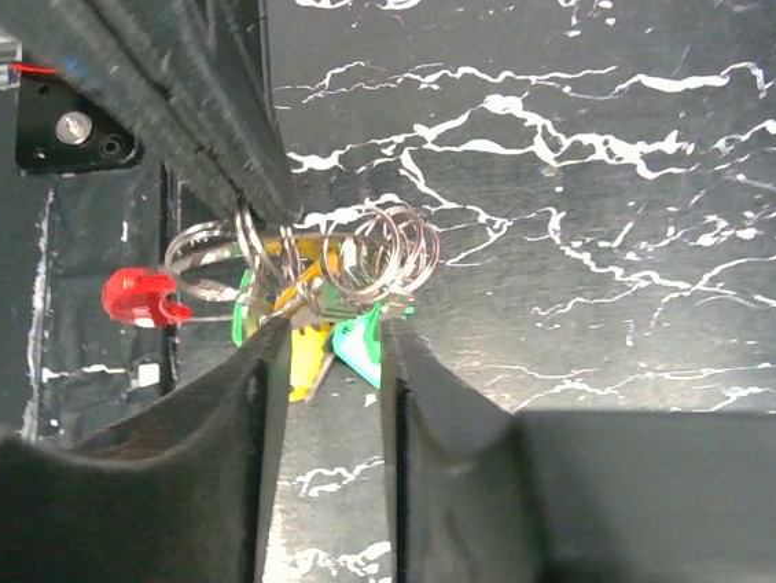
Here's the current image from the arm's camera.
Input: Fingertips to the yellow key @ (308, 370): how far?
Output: roughly 14.1cm
